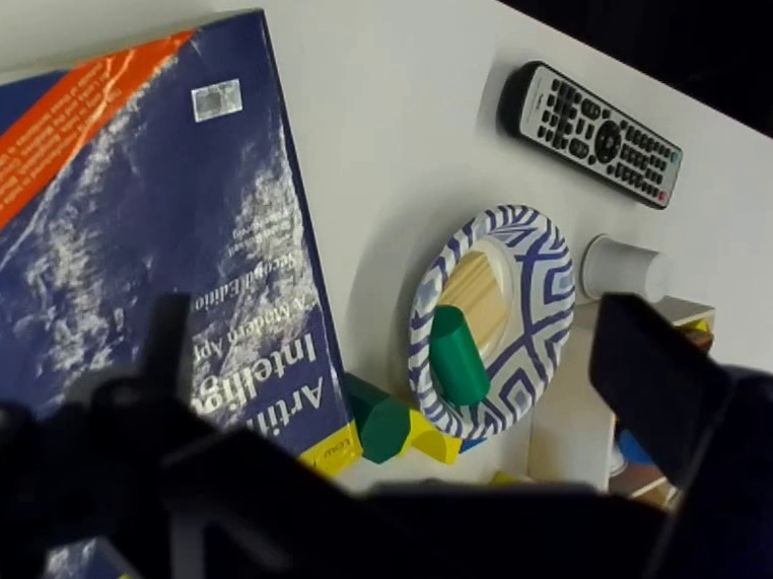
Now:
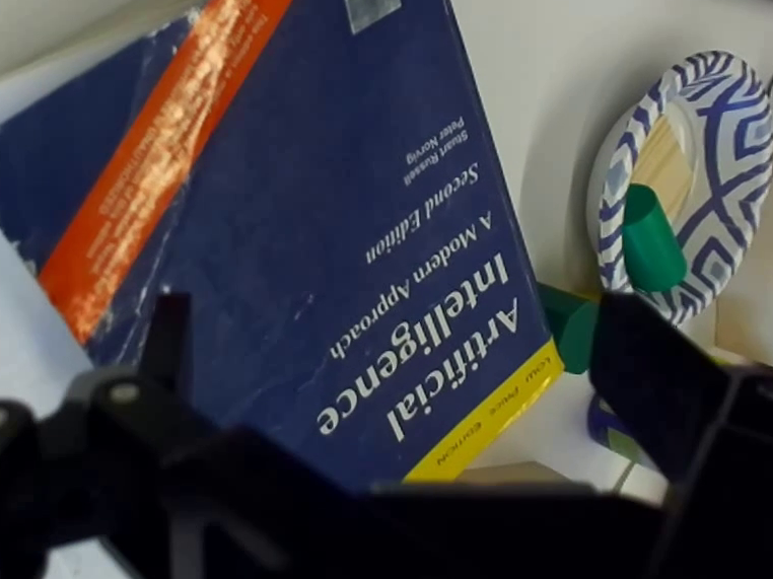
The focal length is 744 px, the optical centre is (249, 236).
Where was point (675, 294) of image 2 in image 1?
[480, 411]
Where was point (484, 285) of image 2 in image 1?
[292, 359]
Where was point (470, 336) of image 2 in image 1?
[274, 402]
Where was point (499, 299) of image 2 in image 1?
[305, 375]
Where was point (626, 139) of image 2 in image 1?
[439, 262]
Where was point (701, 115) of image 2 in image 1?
[518, 260]
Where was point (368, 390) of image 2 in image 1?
hidden
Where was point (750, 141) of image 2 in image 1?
[555, 289]
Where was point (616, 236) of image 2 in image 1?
[423, 345]
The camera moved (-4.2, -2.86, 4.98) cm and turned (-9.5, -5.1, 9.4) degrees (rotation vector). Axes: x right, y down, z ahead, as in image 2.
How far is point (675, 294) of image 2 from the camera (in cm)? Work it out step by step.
Match in image 1: (480, 411)
Lens distortion: small
Corrected for the turn = (480, 411) rotated by (9.5, 5.1, -9.4) degrees = (565, 243)
Parallax in x = 565 - 675 = -110 px
Pixels from centre = 565 - 249 = 316 px
Depth = (focal length · move right - pixels from centre · move ahead) / parallax = (744 · (-4.2) - 316 · 4.98) / (-110) = (-3124.8 - 1573.68) / (-110) = -4698.48 / (-110) = 42.7 cm
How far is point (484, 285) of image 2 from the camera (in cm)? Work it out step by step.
Match in image 1: (292, 359)
Lens distortion: small
Corrected for the turn = (292, 359) rotated by (9.5, 5.1, -9.4) degrees = (367, 222)
Parallax in x = 367 - 484 = -117 px
Pixels from centre = 367 - 249 = 118 px
Depth = (focal length · move right - pixels from centre · move ahead) / parallax = (744 · (-4.2) - 118 · 4.98) / (-117) = (-3124.8 - 587.64) / (-117) = -3712.44 / (-117) = 31.7 cm
